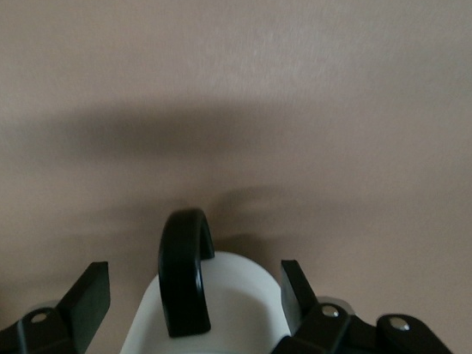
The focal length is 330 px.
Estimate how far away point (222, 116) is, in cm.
18.2
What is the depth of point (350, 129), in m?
0.182
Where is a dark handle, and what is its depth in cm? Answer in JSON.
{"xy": [184, 282], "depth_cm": 12.3}
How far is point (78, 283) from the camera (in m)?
0.130
